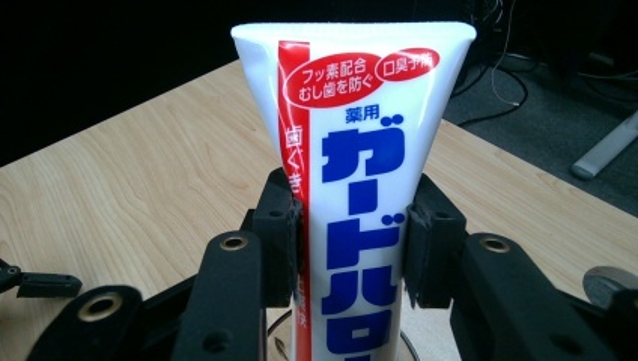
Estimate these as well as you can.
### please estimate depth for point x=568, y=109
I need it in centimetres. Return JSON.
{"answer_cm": 138.7}

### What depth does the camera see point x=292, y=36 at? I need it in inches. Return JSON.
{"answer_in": 2.8}

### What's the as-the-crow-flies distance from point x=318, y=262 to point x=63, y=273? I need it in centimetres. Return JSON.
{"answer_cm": 32.3}

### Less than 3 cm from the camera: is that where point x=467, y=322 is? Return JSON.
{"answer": false}

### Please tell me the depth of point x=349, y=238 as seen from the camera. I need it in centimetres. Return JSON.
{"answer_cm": 8.4}

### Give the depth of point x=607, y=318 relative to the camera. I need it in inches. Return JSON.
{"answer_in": 2.4}

